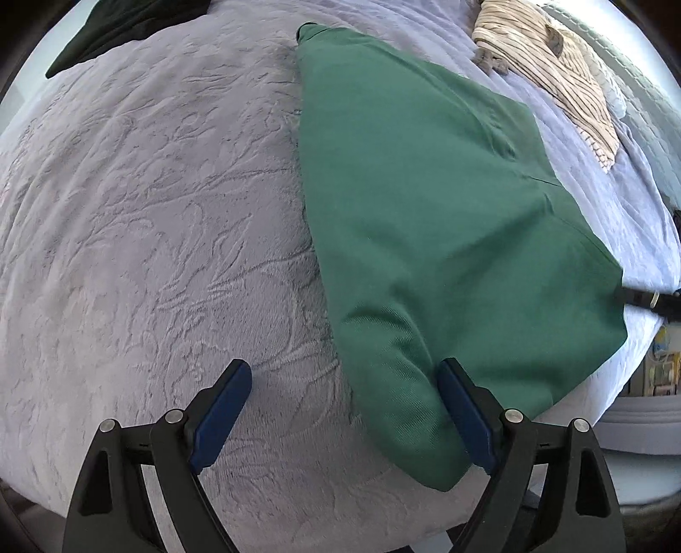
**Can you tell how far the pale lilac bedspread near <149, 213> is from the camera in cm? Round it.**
Approximately 13 centimetres.

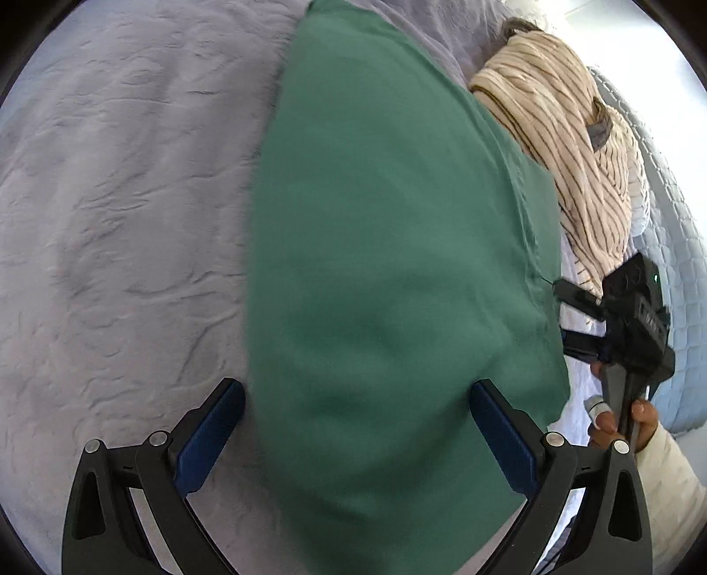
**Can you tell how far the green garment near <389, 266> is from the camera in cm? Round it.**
Approximately 10 centimetres.

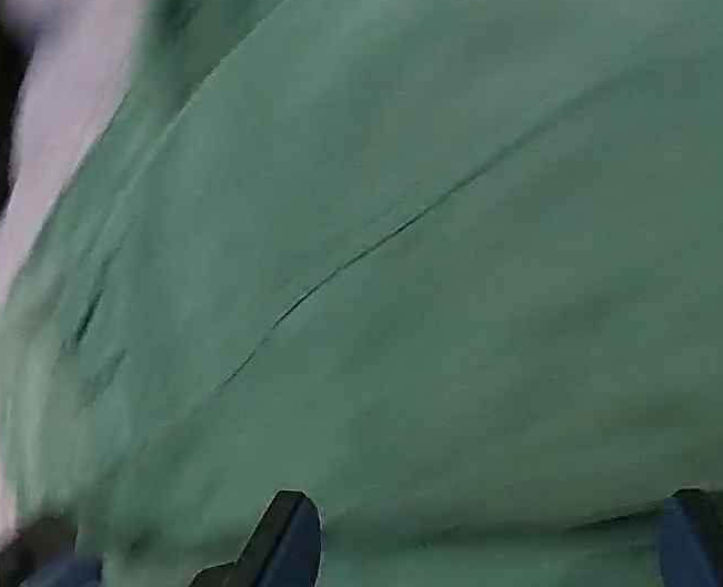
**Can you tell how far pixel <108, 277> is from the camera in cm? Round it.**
Approximately 33 centimetres.

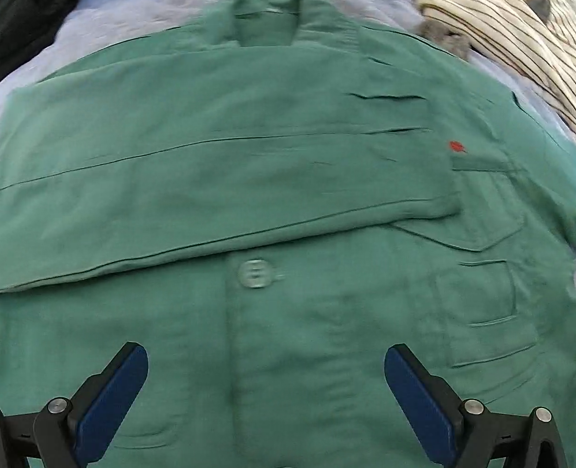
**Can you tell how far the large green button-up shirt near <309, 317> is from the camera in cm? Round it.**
Approximately 14 centimetres.

